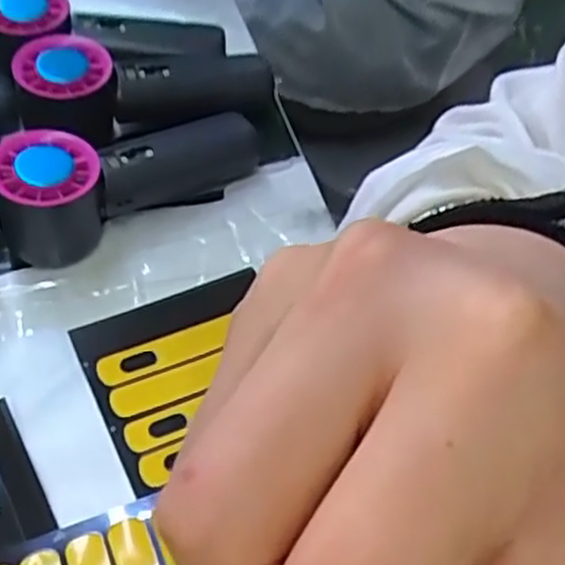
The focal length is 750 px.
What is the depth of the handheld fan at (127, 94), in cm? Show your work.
Endpoints: (12, 72), (271, 101)
Physical size: about 16.5 cm
Apparent size = sqrt((271 - 12)^2 + (101 - 72)^2) = 261 px
Depth = focal length * physical size / apparent size = 750 * 16.5 / 261 = 47.4 cm
